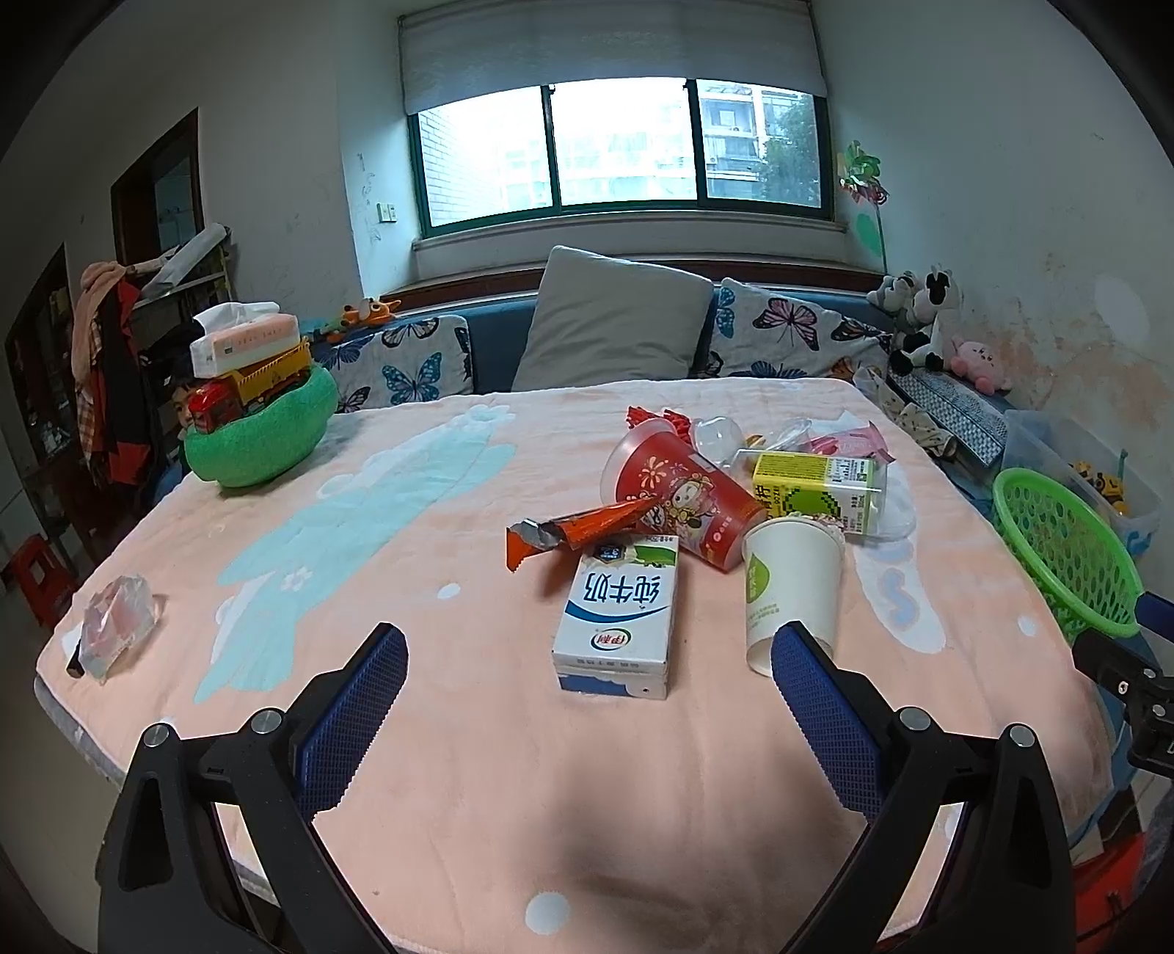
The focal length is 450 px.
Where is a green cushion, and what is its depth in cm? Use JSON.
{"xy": [254, 448], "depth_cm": 45.8}
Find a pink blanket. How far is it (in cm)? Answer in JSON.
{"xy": [511, 813], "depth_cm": 19.1}
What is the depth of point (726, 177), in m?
1.672
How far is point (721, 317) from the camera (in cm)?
121.1
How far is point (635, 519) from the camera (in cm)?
29.7
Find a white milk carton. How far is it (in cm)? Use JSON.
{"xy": [613, 637], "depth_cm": 23.9}
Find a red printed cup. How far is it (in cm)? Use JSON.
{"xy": [703, 508], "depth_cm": 31.1}
